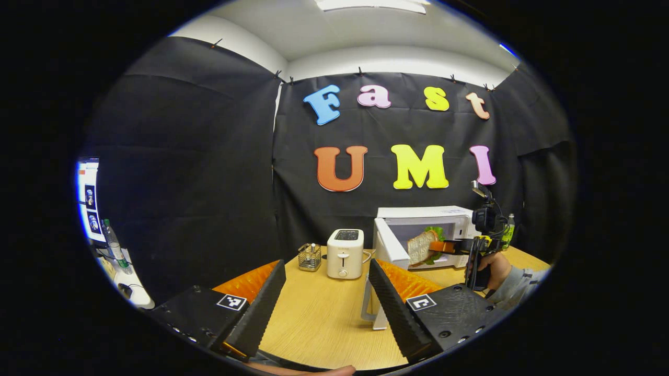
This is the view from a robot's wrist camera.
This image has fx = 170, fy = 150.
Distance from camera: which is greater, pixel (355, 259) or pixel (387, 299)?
pixel (355, 259)
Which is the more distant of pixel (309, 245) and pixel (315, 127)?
pixel (315, 127)
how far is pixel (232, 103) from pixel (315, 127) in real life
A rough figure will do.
579 mm
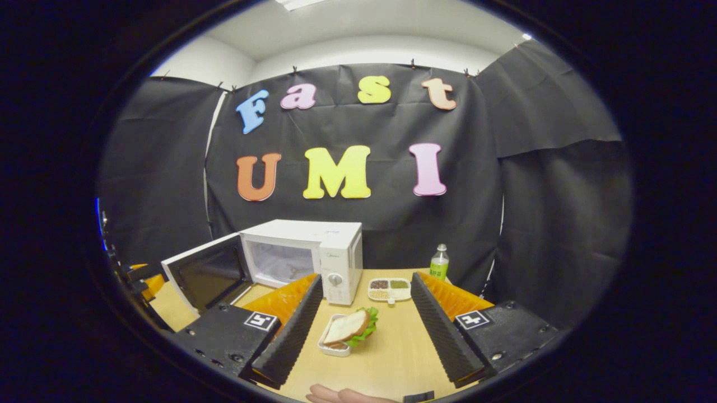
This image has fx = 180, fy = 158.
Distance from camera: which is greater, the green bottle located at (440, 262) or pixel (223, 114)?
pixel (223, 114)
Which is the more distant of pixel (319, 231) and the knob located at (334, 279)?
pixel (319, 231)
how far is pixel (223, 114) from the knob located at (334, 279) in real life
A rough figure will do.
1439 mm
